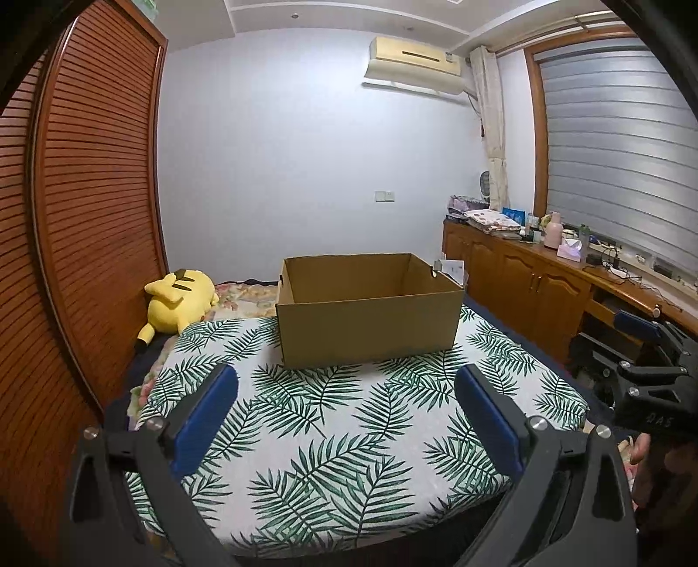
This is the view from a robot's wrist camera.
Is the yellow plush toy @ (x=181, y=297) further away from the camera than the cardboard box @ (x=369, y=305)? Write 1 for yes and 0 for no. -> 1
Which is closer to the camera if you compare the spot at (x=407, y=234) and the palm-leaf bedspread @ (x=332, y=419)? -> the palm-leaf bedspread @ (x=332, y=419)
What's the spatial distance between the yellow plush toy @ (x=181, y=297) and the palm-leaf bedspread @ (x=332, y=419)? Report lengths in meters. -> 0.87 m
From the camera, how far is the spot at (x=514, y=306)? Report lengths in meters. -> 1.55 m
Tell me how far into the scene the spot at (x=165, y=172) sits, measured from the camera. Report lengths in meters. -> 1.67 m
Need the closer of the spot at (x=294, y=247) and the spot at (x=569, y=231) to the camera. -> the spot at (x=569, y=231)
If I'm looking through this camera, how far away is the spot at (x=408, y=489)? Report lengths in meters. -> 0.23 m
